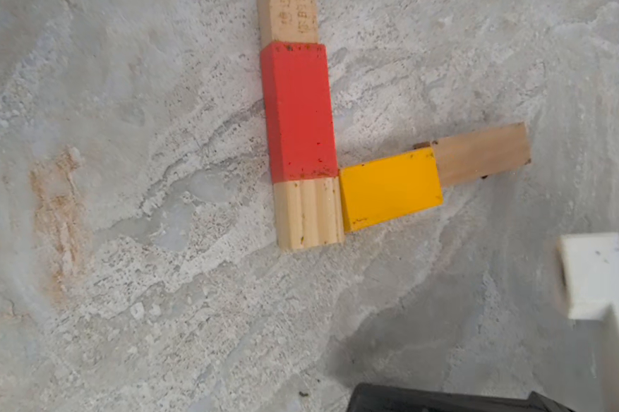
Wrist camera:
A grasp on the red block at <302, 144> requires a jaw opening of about 31 mm.
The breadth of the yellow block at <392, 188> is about 28 mm.
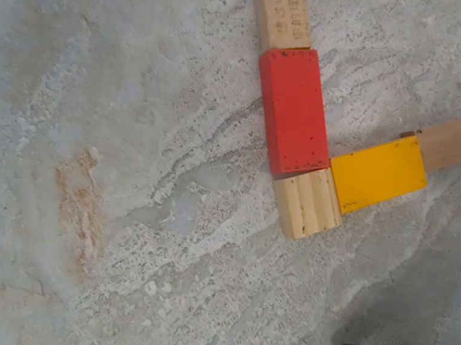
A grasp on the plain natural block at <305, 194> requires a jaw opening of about 33 mm.
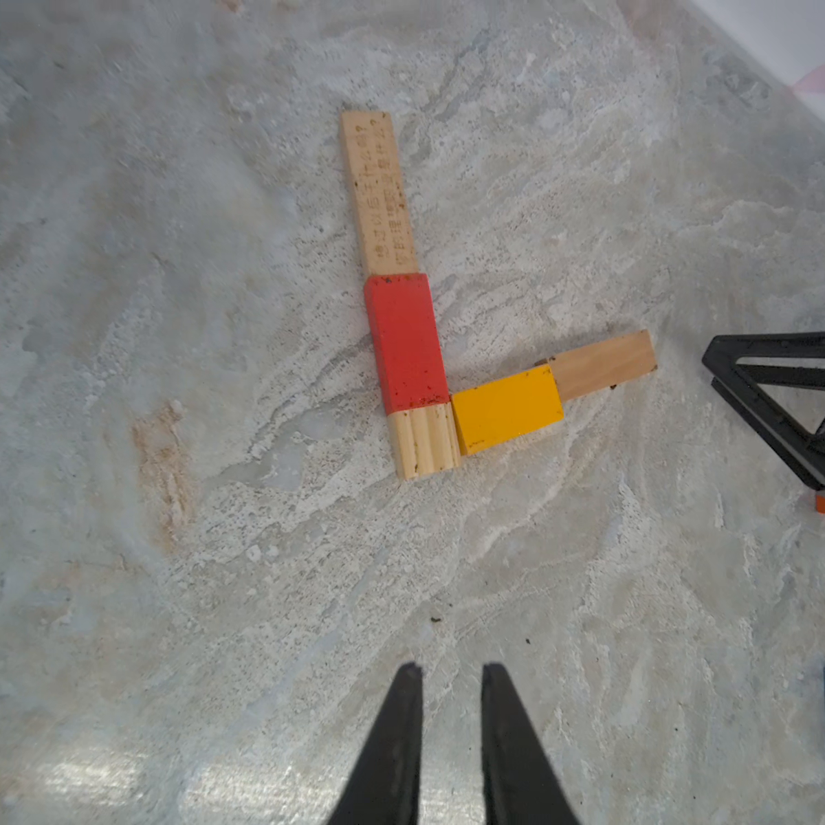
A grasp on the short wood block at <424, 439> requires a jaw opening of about 31 mm.
